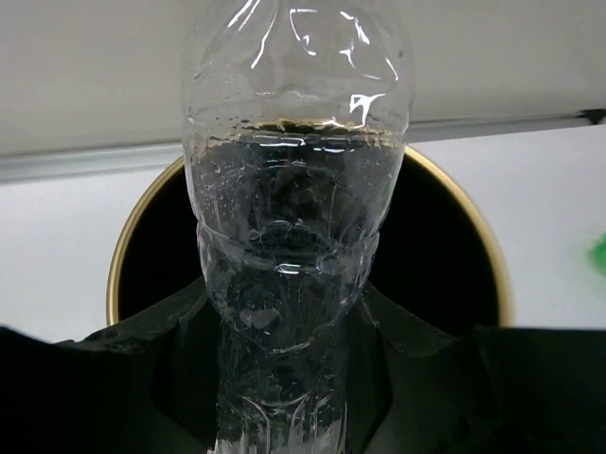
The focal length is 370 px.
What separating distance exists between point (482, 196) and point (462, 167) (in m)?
0.056

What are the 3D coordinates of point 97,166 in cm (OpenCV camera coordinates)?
(-29.1, -9.0, 52.2)

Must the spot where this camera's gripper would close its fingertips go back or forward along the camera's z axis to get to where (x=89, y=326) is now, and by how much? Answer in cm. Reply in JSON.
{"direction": "forward", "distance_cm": 27.2}

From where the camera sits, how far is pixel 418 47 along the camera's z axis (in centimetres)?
49.7

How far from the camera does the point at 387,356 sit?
66 mm

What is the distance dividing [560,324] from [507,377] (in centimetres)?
55.9

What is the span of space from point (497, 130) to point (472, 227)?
51.0cm

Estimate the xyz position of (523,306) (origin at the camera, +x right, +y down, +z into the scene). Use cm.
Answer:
(29.1, 10.1, 48.8)

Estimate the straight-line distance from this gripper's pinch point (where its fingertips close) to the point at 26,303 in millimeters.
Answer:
425

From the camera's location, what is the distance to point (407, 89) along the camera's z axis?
535mm

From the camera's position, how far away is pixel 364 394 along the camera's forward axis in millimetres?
90

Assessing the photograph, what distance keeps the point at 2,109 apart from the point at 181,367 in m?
0.554

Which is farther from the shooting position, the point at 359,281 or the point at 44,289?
the point at 44,289

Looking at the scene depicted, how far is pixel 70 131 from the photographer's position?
518mm

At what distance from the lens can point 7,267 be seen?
44.4cm

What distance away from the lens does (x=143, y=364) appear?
6.4 centimetres

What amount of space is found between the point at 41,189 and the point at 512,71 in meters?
0.705

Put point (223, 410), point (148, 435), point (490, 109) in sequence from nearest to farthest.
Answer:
1. point (148, 435)
2. point (223, 410)
3. point (490, 109)

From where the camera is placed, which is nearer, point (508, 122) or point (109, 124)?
point (109, 124)

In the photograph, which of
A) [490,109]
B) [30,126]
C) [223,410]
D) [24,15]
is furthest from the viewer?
[490,109]

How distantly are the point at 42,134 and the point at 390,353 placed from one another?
0.608 metres

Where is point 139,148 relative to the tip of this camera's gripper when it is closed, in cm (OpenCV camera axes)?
(-23.4, -13.8, 39.3)

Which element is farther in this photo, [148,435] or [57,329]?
[57,329]

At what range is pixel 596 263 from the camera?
0.529 m

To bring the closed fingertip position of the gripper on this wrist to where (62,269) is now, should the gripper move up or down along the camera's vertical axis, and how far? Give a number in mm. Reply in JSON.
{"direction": "down", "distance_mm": 30}

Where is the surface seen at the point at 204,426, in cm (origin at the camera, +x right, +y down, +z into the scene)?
(-2.7, 5.5, 10.3)

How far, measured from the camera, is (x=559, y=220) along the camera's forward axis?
0.558 m
